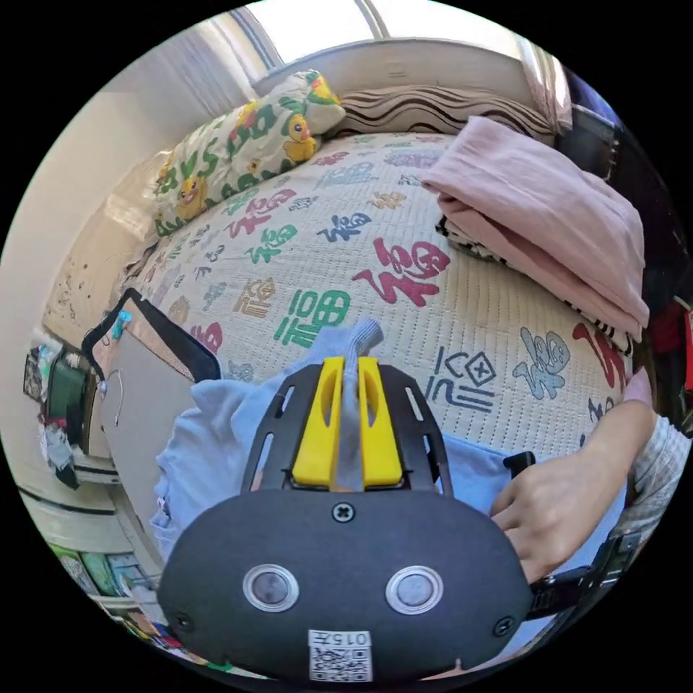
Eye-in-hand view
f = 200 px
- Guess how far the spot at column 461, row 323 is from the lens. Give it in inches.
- Around 10.0 inches.
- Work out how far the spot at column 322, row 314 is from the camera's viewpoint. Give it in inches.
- 12.4 inches or so.
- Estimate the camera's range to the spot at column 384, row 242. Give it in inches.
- Looks like 13.0 inches.
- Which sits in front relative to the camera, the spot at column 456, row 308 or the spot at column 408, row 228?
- That would be the spot at column 456, row 308.
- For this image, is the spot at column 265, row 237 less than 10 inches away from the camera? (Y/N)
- N
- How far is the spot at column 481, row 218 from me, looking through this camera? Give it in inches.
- I'd say 8.0 inches.
